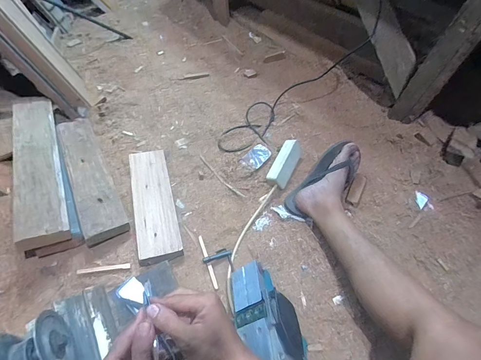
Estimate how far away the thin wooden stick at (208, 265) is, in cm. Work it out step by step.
Endpoints: (199, 235), (216, 290)
Actual size ~ 14.5 cm
Apparent size = sqrt((216 - 199)**2 + (290 - 235)**2) = 58 px
Focal length ~ 290 px
Depth = focal length * actual size / apparent size = 290 * 14.5 / 58 = 72.5 cm
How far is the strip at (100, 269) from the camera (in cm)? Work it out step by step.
Endpoints: (76, 272), (130, 266)
Actual size ~ 13.9 cm
Apparent size = sqrt((130 - 76)**2 + (272 - 266)**2) = 54 px
Depth = focal length * actual size / apparent size = 290 * 13.9 / 54 = 74.6 cm
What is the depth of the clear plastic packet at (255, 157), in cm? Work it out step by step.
Endpoints: (246, 167), (267, 147)
Actual size ~ 9.4 cm
Apparent size = sqrt((267 - 246)**2 + (167 - 147)**2) = 29 px
Depth = focal length * actual size / apparent size = 290 * 9.4 / 29 = 94.0 cm
